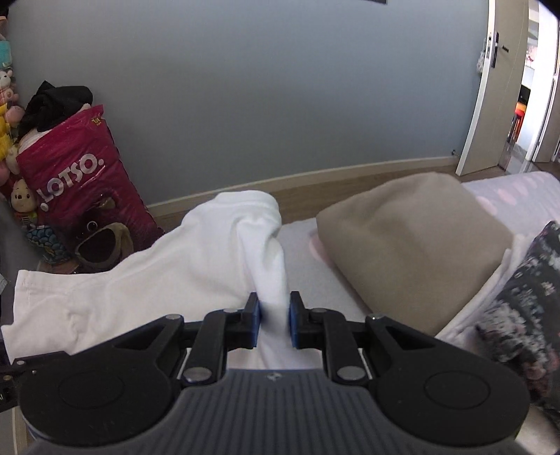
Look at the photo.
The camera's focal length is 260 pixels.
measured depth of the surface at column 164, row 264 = 173 millimetres
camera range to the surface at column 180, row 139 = 1012 millimetres
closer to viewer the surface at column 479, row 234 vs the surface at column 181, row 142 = The surface at column 479, row 234
